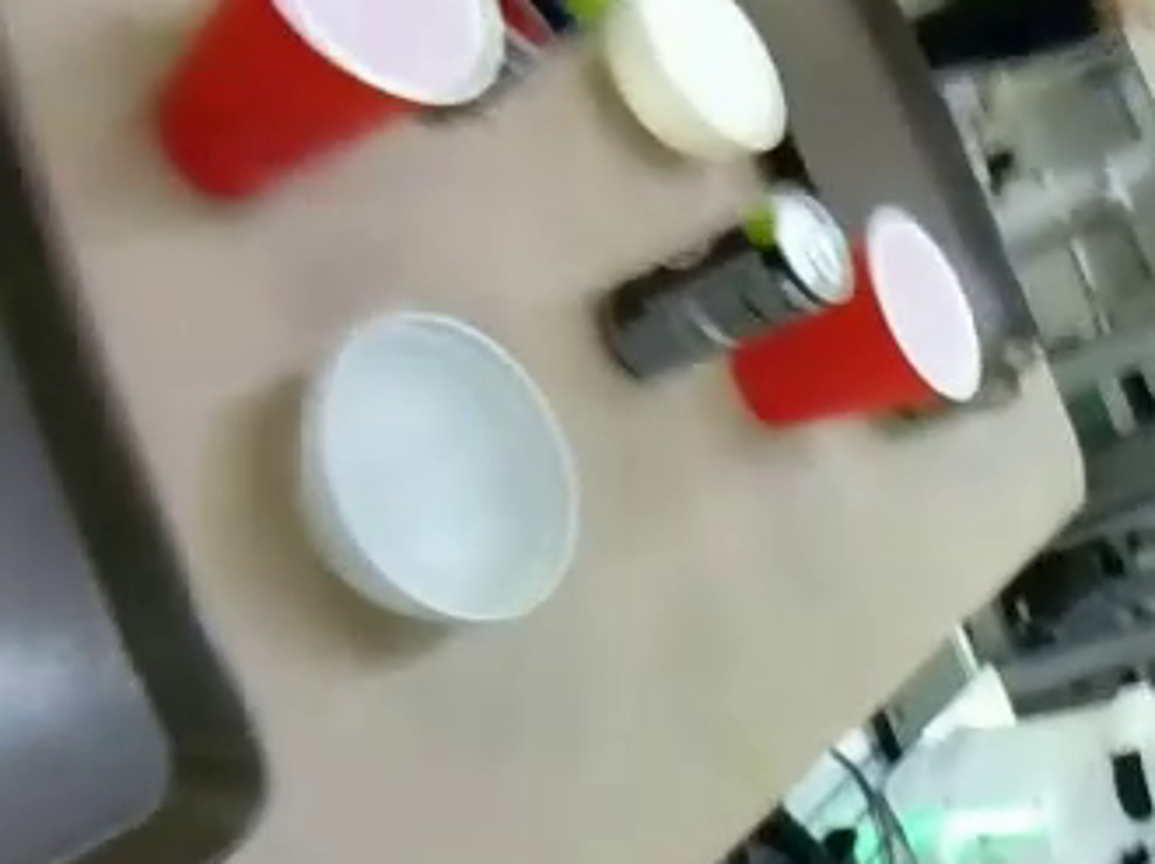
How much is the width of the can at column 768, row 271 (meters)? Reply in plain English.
A gripper closing on the can at column 768, row 271 needs an opening of about 0.044 meters.
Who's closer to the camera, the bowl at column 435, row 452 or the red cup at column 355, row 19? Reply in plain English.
Comparing the bowl at column 435, row 452 and the red cup at column 355, row 19, the smaller distance from the camera belongs to the red cup.
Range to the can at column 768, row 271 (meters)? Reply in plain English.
Looking through the camera, the can at column 768, row 271 is about 0.512 meters away.
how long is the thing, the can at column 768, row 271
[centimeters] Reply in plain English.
From one end to the other, the can at column 768, row 271 is roughly 12.1 centimeters.
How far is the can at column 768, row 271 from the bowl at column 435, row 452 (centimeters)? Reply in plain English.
The Euclidean distance from the can at column 768, row 271 to the bowl at column 435, row 452 measures 15.6 centimeters.
